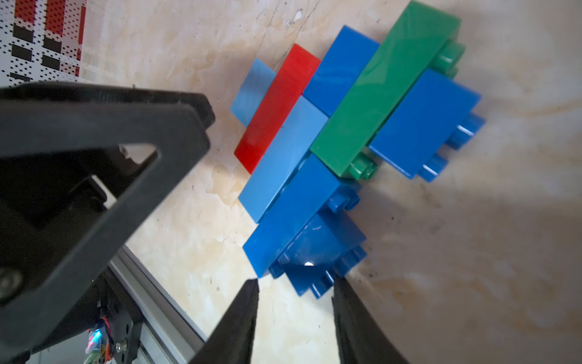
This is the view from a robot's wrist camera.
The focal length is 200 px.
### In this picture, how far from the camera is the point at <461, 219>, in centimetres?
About 9.0cm.

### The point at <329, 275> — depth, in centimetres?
Roughly 9.2cm.

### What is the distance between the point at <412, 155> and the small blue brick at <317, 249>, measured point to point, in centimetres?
Around 5.4cm.

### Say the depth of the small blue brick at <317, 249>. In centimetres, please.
9.4cm from the camera.

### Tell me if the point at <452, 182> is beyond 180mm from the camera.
no

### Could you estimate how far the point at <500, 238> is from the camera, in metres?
Roughly 0.084m.

